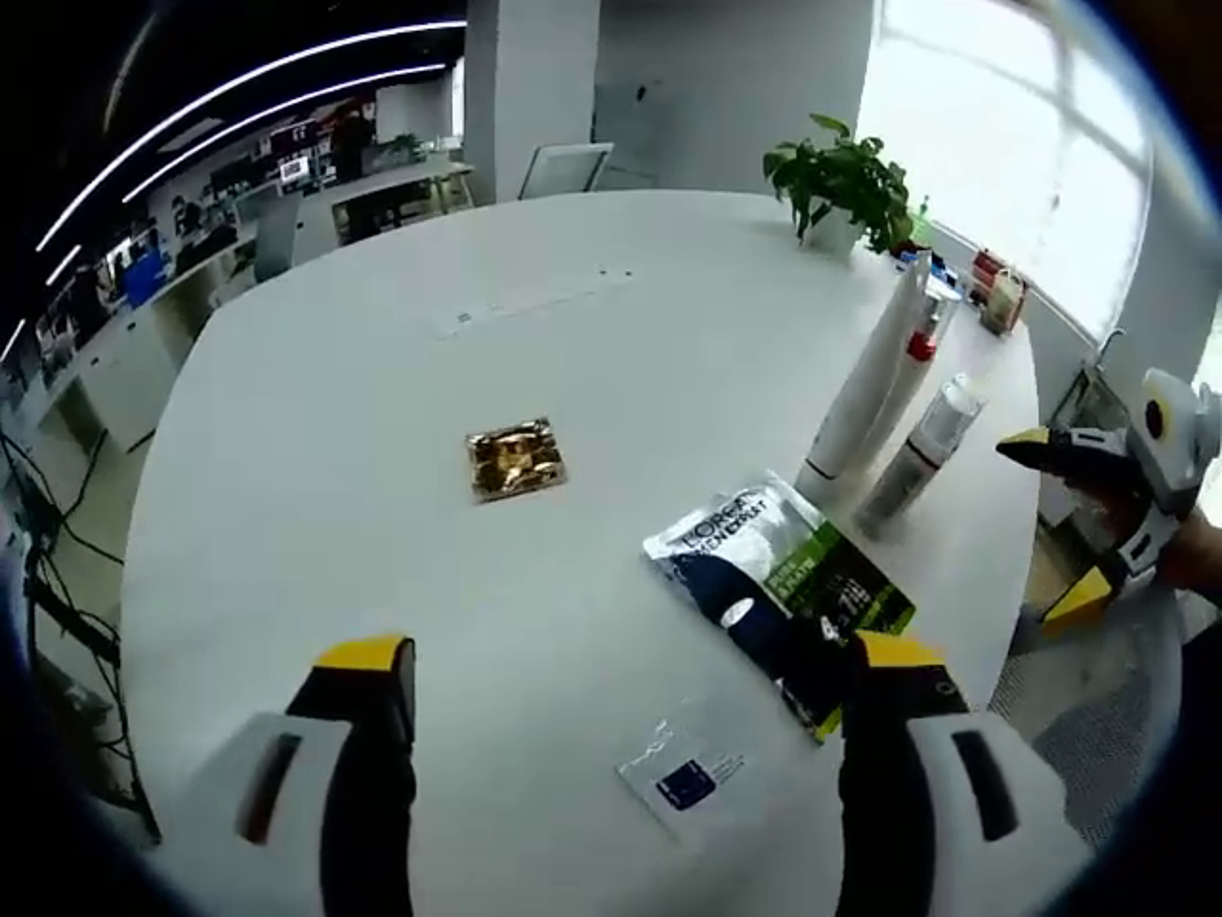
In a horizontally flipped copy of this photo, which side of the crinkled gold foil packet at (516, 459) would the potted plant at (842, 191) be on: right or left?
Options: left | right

left

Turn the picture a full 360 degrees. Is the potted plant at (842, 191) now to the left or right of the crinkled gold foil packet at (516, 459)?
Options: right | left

right

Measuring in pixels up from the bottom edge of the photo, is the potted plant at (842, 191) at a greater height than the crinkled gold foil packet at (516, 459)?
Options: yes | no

yes

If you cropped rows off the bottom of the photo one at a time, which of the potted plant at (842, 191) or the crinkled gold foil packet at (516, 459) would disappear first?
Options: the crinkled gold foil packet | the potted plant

the crinkled gold foil packet

